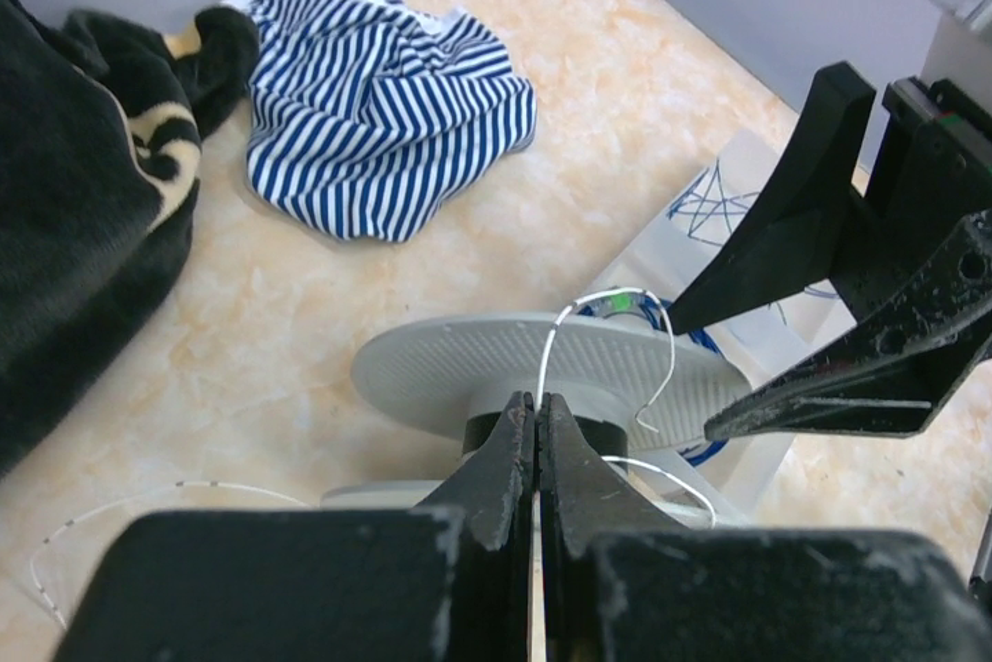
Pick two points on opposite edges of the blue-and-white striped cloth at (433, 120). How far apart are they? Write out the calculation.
Physical size ~ 20.7 cm
Opposite edges: (254, 120), (535, 120)
Size in the image = 535 - 254 = 281 px
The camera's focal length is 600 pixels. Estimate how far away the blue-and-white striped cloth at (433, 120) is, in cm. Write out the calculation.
Depth = focal length * physical size / size in the image = 600 * 20.7 / 281 = 44.2 cm
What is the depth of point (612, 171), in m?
0.522
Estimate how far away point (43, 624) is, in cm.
29.1
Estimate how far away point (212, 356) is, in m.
0.363
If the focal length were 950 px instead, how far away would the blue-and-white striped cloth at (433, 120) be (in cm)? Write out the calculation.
Depth = focal length * physical size / size in the image = 950 * 20.7 / 281 = 70.0 cm
